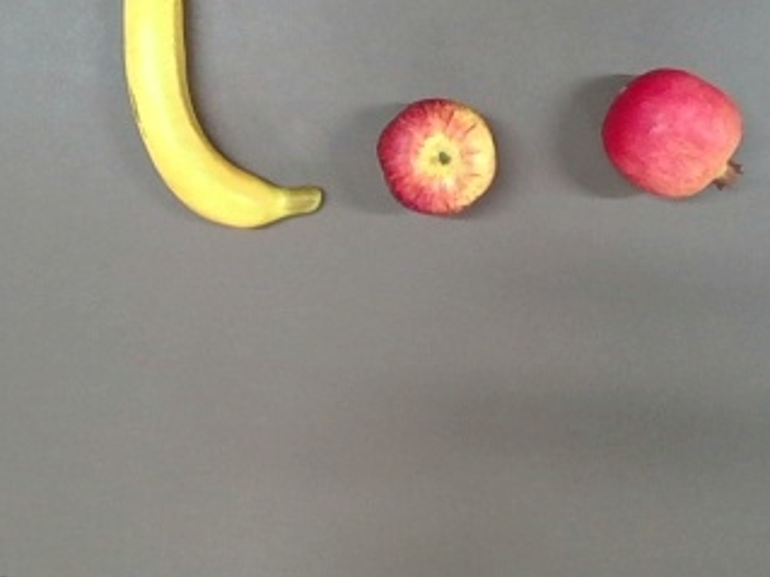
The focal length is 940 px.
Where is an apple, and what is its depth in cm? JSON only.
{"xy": [438, 153], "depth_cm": 55.6}
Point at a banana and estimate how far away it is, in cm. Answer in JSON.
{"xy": [232, 196], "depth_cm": 59.5}
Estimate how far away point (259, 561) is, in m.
0.67
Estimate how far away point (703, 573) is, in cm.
65.6
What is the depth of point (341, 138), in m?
0.62
